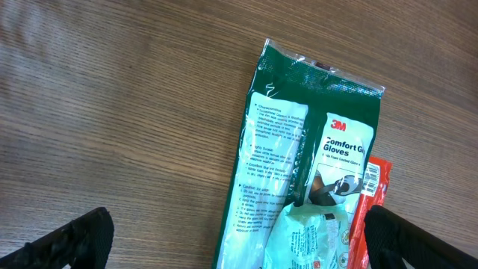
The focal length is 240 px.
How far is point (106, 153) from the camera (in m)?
0.183
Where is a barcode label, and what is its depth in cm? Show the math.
Position in the image: (372, 170)
Edge pixels: (368, 195), (374, 164)
Size in the image = √((374 - 368)² + (195 - 164)²) = 32 px
Actual size ≈ 3.0 cm
Depth = focal length · actual size / size in the image = 240 · 3.0 / 32 = 22.5 cm
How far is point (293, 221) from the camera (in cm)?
17.8
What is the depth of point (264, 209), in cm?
20.0
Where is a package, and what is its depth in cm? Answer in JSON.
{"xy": [304, 246], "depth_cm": 18.0}
